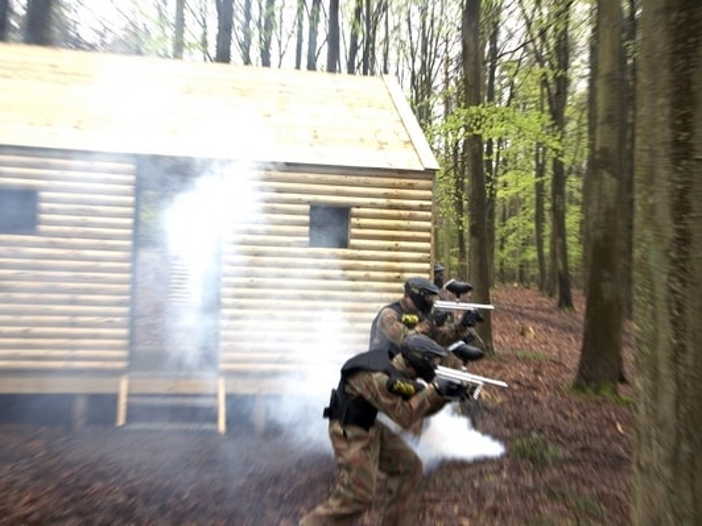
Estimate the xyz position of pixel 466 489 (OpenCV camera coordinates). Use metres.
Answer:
(1.15, 2.26, 5.63)

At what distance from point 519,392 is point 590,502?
436 centimetres

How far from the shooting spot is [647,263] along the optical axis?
2.29m

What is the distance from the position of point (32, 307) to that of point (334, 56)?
55.9ft

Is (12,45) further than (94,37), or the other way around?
(94,37)

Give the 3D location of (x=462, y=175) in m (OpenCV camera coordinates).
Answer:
(4.57, -3.57, 23.15)

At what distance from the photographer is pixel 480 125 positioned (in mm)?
12516

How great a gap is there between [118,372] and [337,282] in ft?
10.4

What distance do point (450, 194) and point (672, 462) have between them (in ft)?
78.5

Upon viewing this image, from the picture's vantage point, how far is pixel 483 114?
494 inches

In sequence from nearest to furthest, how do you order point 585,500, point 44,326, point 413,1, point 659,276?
point 659,276 < point 585,500 < point 44,326 < point 413,1

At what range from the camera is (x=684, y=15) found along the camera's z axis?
2.07m

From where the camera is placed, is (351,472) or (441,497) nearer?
(351,472)

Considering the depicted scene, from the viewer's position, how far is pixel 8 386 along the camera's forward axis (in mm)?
7257

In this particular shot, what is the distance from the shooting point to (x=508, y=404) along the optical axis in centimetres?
860

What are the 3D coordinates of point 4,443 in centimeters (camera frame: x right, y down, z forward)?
(-422, 220, 690)

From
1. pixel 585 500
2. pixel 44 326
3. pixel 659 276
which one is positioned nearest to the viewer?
pixel 659 276

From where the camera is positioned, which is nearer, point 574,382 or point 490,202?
point 574,382

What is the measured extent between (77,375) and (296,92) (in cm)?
557

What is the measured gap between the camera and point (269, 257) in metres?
7.84

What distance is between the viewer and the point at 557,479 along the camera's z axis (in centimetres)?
573

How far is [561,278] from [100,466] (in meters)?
16.8

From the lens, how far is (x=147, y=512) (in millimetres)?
5184
